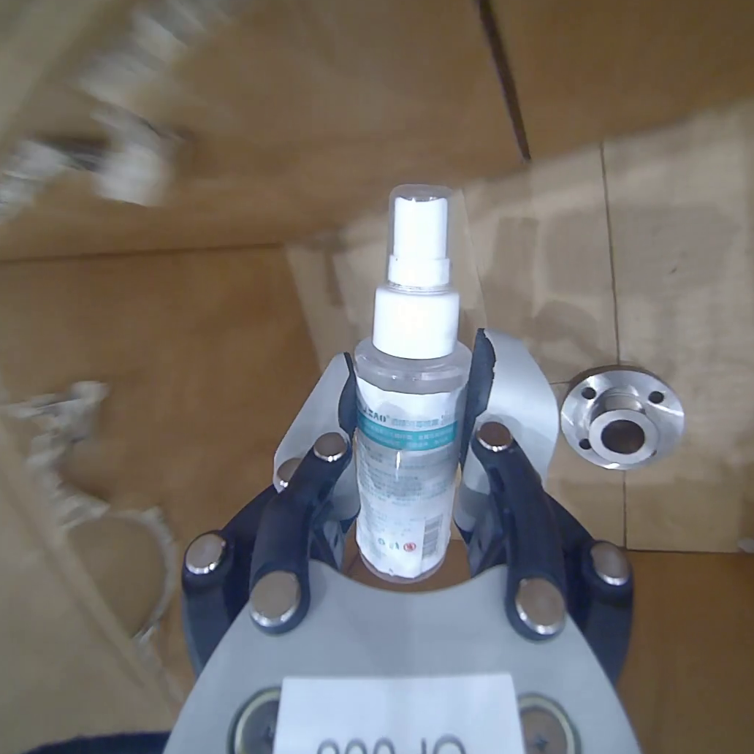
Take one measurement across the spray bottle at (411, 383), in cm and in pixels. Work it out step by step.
Physical span ≈ 3.2 cm
Endpoints: (357, 383), (465, 383)
Span in pixels = 465 − 357 = 108 px
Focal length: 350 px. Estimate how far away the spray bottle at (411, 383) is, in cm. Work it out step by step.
Distance from the camera = focal length × physical span ÷ span in pixels = 350 × 3.2 ÷ 108 = 10.4 cm
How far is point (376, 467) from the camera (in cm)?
11.4
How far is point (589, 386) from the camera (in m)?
0.172
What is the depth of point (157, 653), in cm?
12.5
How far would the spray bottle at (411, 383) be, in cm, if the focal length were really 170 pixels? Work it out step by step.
Distance from the camera = focal length × physical span ÷ span in pixels = 170 × 3.2 ÷ 108 = 5.0 cm
